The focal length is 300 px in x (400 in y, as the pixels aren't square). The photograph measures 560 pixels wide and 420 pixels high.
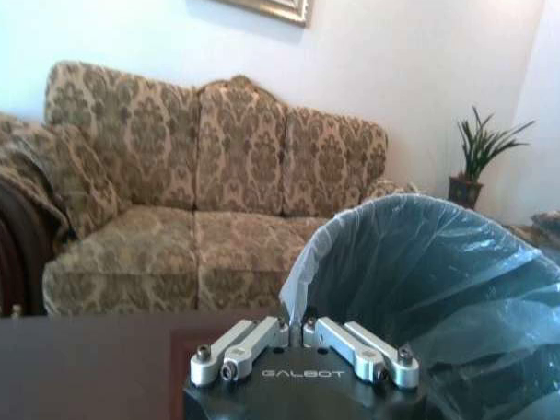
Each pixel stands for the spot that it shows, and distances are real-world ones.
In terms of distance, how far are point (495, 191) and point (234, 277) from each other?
291.6 cm

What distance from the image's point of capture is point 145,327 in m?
0.773

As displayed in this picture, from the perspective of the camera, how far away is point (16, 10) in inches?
62.78

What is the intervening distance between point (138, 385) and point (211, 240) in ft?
2.588

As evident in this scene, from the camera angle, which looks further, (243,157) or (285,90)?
(285,90)

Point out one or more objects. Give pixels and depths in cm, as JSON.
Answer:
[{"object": "bin", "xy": [439, 285], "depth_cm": 30.3}]

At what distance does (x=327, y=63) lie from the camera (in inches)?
85.71

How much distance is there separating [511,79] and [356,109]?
1.594 metres

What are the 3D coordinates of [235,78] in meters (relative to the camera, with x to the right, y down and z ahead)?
(-0.293, -0.641, 1.946)

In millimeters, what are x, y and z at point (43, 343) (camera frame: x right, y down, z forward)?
(-534, 225, 664)

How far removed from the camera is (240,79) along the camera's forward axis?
6.354 ft

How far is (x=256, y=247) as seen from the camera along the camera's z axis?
1359 millimetres

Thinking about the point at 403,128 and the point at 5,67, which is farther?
the point at 403,128

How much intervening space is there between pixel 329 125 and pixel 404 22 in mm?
979

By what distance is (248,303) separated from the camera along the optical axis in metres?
1.263

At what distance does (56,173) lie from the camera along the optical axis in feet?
3.771

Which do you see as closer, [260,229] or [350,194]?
[260,229]

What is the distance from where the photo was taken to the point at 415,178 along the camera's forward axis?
2.545 metres
